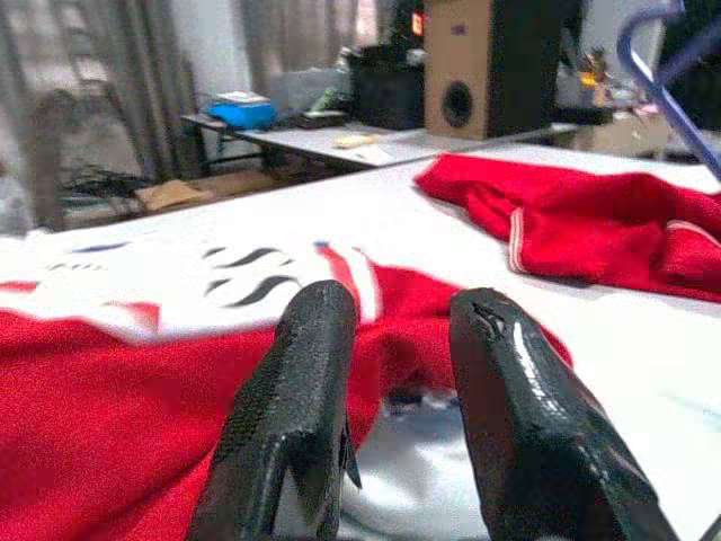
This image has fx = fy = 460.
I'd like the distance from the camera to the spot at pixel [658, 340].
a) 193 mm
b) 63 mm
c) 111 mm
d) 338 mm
d
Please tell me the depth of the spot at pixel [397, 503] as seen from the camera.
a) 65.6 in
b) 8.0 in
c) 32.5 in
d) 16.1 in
b
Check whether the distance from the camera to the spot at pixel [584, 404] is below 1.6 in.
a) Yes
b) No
b
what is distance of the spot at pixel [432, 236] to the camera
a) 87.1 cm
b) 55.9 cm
b
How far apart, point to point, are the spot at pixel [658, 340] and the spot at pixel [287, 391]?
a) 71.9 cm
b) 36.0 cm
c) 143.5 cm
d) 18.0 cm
b
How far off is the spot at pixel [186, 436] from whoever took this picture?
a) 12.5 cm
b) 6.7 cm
a
